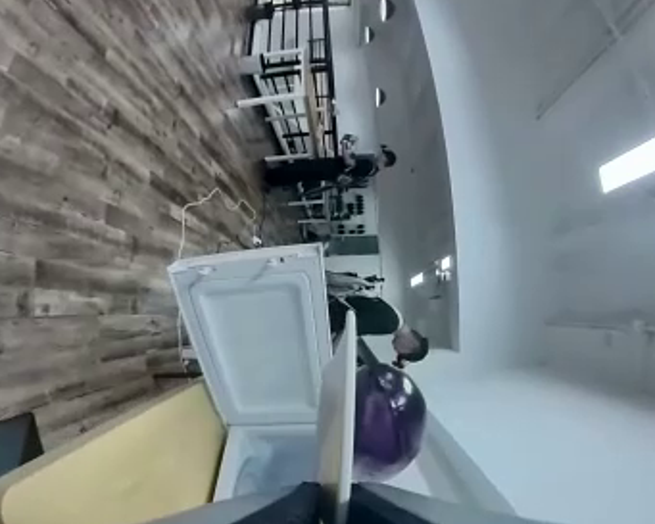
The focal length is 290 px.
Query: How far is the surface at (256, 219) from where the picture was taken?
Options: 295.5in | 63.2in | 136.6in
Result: 136.6in
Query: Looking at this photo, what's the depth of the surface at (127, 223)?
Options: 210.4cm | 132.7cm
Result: 132.7cm
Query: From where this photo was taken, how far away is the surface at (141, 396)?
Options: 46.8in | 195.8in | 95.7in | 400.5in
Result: 46.8in
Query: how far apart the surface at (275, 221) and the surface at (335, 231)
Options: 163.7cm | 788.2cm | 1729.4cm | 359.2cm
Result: 163.7cm
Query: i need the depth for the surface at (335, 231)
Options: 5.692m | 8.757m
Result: 5.692m
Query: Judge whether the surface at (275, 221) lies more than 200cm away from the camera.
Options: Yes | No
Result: Yes
